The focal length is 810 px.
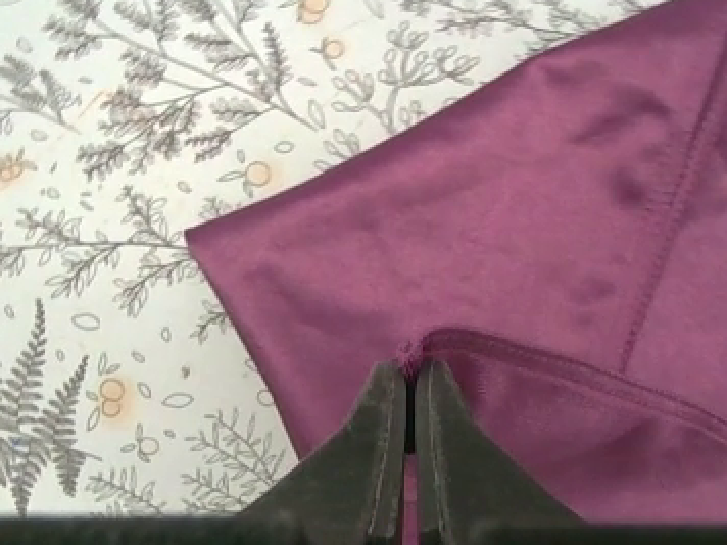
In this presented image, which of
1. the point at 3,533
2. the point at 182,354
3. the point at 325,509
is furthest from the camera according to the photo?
the point at 182,354

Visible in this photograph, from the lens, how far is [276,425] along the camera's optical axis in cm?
28.5

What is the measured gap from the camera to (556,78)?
10.93 inches

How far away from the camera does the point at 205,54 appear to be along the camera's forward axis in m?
0.308

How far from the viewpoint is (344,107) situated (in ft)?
0.977

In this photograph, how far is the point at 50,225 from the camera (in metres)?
0.306

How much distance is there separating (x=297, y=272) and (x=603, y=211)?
108 millimetres

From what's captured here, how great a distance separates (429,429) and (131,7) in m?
0.260

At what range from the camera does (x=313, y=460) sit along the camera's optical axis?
0.097 m

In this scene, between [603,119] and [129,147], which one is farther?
[129,147]

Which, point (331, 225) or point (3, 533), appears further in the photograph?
point (331, 225)

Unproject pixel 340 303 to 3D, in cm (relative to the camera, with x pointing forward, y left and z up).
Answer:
(27.0, 0.7, -1.0)

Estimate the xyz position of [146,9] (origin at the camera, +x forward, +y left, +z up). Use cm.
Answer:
(31.3, 8.3, 10.1)

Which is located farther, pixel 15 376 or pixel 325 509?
pixel 15 376

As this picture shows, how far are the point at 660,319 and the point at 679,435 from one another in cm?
4.0

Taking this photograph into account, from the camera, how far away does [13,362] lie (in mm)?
300

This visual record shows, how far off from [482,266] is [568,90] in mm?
69

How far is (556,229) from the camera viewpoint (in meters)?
0.278

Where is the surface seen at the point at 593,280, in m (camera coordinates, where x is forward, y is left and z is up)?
(0.275, -0.080, -0.003)

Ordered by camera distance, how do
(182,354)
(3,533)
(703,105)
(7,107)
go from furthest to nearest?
(7,107), (182,354), (703,105), (3,533)

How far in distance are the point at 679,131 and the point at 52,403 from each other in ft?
0.793

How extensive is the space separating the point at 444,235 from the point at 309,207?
4.7cm

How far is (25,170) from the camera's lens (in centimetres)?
31.0
